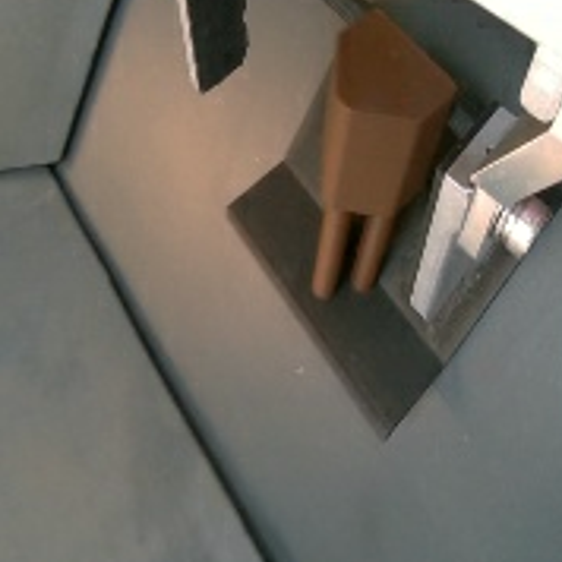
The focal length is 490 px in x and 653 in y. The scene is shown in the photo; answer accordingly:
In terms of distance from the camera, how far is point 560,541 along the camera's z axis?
218mm

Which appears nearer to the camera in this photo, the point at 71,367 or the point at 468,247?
the point at 468,247

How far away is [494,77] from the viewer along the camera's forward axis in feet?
0.71

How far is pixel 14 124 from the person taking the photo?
1.256 ft

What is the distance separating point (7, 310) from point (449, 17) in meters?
0.33

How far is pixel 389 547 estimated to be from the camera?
266 mm

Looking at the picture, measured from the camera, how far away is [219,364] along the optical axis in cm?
32.5

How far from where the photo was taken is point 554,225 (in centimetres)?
20.9

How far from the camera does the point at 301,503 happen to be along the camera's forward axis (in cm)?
29.7

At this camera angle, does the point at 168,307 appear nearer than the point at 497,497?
No

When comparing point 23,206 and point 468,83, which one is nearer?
point 468,83

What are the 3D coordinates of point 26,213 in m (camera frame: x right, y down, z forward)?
(-0.202, -0.041, 0.392)

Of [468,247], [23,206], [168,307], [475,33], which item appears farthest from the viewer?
[23,206]

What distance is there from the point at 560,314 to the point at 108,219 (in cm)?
30.6

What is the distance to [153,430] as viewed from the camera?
1.089ft

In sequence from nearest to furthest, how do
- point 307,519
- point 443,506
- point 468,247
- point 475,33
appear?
point 468,247
point 475,33
point 443,506
point 307,519

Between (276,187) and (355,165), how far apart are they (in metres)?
0.10

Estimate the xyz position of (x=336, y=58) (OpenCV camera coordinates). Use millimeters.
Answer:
(19, -58, 167)

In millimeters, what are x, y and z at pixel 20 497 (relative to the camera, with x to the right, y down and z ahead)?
(-167, 104, 321)

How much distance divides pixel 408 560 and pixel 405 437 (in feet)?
0.16

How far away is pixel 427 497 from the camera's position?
25.2 centimetres

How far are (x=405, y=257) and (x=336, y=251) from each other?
0.04 metres

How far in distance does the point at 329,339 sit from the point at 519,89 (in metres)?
0.12
